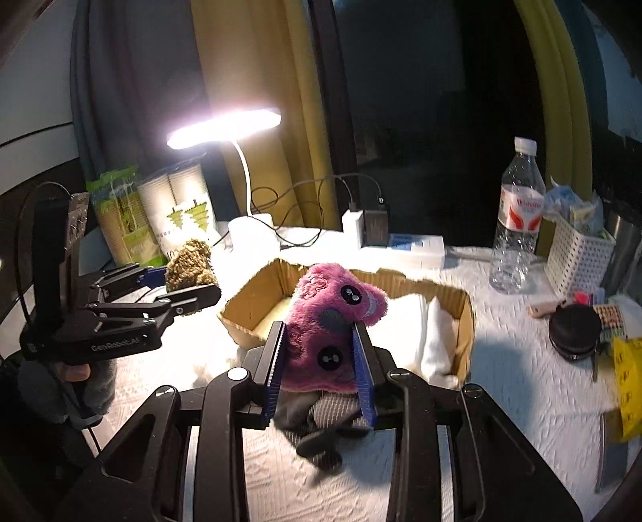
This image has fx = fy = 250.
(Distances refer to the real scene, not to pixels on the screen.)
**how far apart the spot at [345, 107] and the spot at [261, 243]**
51.9 centimeters

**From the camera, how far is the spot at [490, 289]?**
31.2 centimeters

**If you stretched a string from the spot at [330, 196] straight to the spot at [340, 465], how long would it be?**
60.2 centimeters

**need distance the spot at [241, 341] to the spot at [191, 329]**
12.0 centimeters

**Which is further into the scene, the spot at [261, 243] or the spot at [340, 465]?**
the spot at [261, 243]

